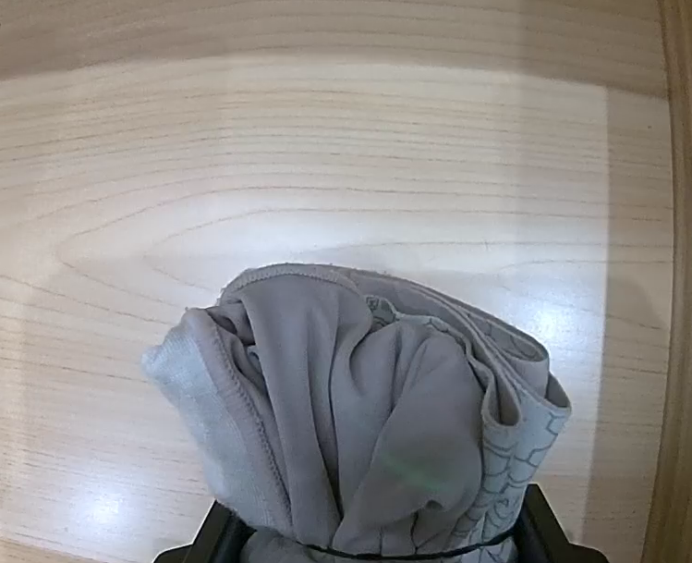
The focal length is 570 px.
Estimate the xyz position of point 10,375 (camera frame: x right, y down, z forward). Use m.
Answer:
(-0.100, 0.025, 0.149)

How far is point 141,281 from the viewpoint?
0.488ft

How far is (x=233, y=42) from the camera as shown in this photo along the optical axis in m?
0.153

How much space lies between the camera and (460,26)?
0.495 feet

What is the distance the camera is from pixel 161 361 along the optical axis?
100 mm

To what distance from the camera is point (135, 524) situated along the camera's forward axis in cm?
14.4

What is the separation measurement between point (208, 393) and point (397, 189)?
7.7 centimetres

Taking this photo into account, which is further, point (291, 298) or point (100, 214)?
point (100, 214)

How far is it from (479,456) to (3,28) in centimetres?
19.6

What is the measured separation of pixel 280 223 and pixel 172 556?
87 millimetres

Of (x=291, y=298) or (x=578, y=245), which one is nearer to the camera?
(x=291, y=298)

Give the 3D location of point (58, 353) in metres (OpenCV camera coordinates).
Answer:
(-0.082, 0.018, 0.149)

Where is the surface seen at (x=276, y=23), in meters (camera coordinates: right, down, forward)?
(-0.021, -0.075, 0.153)

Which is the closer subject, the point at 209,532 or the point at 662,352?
the point at 209,532

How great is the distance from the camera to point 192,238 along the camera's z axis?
14.9 cm

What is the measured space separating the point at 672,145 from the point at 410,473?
12.5cm

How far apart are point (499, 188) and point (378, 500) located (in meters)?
0.091

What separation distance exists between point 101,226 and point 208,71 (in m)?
0.052

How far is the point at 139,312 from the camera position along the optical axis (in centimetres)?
14.8

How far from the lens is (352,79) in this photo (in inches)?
5.94

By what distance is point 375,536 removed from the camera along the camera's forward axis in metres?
0.090
